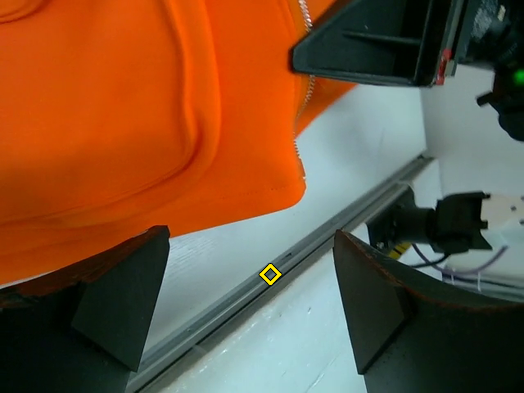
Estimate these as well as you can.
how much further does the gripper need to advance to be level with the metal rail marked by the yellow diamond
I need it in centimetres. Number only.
8
